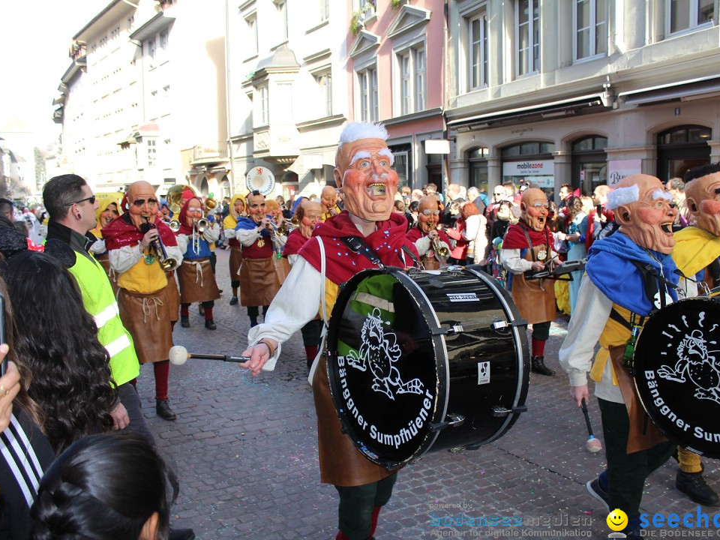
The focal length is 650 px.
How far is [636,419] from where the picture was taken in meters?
3.23

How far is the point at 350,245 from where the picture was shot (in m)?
3.09

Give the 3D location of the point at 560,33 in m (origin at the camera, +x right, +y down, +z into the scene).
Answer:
(4.29, -5.06, 13.85)

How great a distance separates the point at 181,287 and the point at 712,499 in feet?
24.5

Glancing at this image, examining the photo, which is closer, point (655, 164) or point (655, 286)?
point (655, 286)

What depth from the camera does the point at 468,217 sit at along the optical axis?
32.2 ft

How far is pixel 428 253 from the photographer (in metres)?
7.85

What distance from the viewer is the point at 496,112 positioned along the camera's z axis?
15.8m

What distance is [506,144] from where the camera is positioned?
16508mm

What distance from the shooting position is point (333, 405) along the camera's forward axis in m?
2.96

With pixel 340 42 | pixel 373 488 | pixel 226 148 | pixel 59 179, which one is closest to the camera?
pixel 373 488

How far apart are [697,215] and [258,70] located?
25.7 m

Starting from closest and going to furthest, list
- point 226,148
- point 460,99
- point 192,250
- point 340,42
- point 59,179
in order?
1. point 59,179
2. point 192,250
3. point 460,99
4. point 340,42
5. point 226,148

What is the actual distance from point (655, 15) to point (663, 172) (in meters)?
2.87

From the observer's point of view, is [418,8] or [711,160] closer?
[711,160]

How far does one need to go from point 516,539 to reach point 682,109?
1027 cm

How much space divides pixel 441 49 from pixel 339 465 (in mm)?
17013

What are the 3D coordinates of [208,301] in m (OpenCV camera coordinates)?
(-2.20, 0.46, 9.54)

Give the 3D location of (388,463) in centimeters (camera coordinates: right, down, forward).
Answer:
(11, 77, 258)

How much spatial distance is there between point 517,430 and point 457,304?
3.02 metres

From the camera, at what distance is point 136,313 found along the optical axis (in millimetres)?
5799

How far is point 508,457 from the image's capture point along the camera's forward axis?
4.67 meters

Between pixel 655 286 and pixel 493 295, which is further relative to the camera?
pixel 655 286
